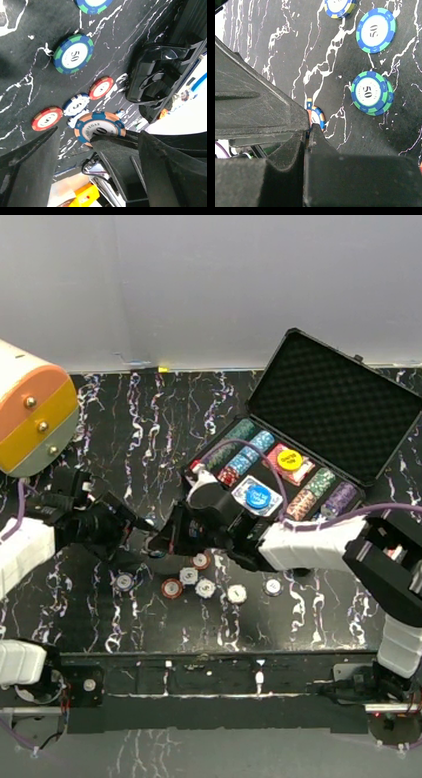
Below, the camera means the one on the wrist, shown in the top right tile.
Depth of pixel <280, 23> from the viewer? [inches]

11.2

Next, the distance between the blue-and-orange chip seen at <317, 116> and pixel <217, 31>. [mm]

427

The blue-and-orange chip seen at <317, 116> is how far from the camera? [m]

0.241

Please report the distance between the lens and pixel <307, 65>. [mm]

250

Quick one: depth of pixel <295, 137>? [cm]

10.9

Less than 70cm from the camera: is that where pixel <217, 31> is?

yes

